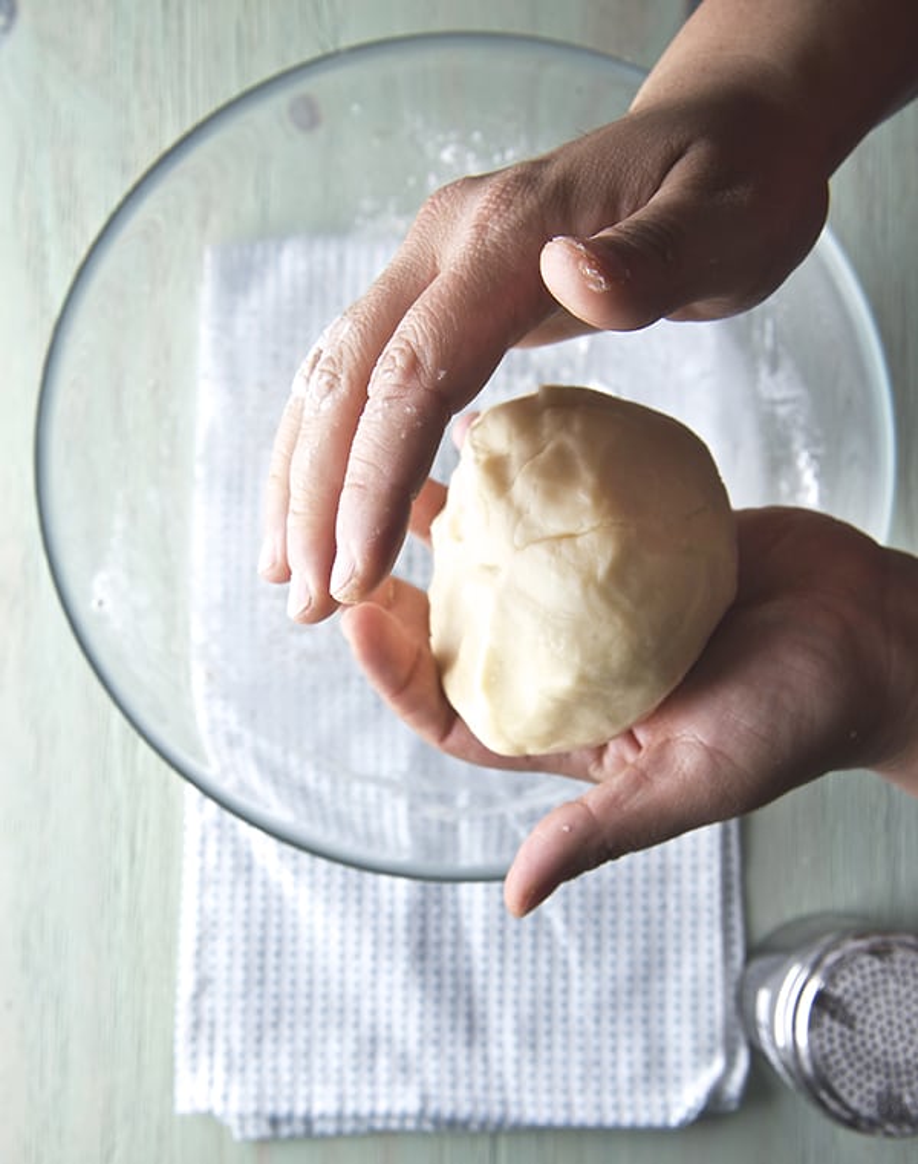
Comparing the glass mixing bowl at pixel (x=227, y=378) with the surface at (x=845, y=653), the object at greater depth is the glass mixing bowl at pixel (x=227, y=378).
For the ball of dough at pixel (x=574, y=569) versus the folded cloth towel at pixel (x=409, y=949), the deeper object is the folded cloth towel.
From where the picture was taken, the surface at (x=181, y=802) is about 57 cm away.
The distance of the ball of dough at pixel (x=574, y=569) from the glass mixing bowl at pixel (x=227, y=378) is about 16 cm.
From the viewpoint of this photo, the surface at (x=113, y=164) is 59 cm away.
